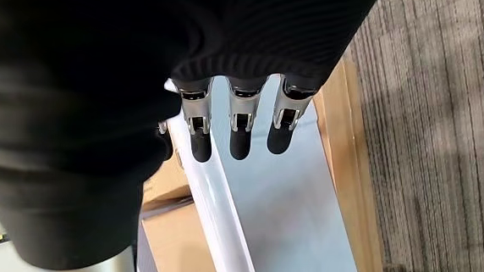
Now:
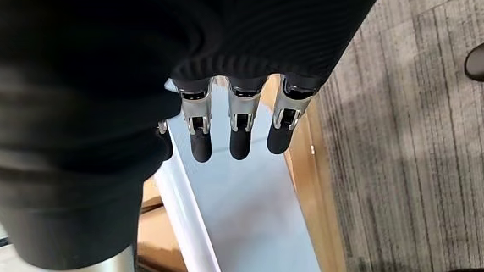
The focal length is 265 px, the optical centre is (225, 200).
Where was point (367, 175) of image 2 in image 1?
[415, 172]
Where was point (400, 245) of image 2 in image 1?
[450, 252]
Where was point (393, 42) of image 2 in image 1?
[453, 20]
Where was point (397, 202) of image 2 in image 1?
[450, 204]
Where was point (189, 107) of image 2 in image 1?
on the gripper
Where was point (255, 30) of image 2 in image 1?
on the gripper
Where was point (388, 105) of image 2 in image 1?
[445, 91]
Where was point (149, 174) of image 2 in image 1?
on the gripper
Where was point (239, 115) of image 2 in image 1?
on the gripper
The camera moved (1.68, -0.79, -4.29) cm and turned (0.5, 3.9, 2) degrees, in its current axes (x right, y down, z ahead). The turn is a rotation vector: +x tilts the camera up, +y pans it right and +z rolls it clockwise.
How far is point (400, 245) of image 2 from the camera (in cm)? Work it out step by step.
Same point in image 1: (450, 252)
Lens distortion: small
Without the rotation = (450, 252) rotated by (-0.5, -3.9, -2) degrees = (423, 244)
Shift in x = 423 − 400 = 23 px
Pixels from centre = 423 − 225 = 198 px
Depth = (focal length × move right − pixels from centre × move ahead) ÷ shift = (265 × 1.68 − 198 × (-4.29)) ÷ 23 = (445.2 − (-849.42)) ÷ 23 = 1294.62 ÷ 23 = 56.3 cm
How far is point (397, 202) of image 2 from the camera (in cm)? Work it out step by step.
Same point in image 1: (450, 204)
Lens distortion: small
Without the rotation = (450, 204) rotated by (-0.5, -3.9, -2) degrees = (421, 199)
Shift in x = 421 − 397 = 24 px
Pixels from centre = 421 − 225 = 196 px
Depth = (focal length × move right − pixels from centre × move ahead) ÷ shift = (265 × 1.68 − 196 × (-4.29)) ÷ 24 = (445.2 − (-840.84)) ÷ 24 = 1286.04 ÷ 24 = 53.6 cm
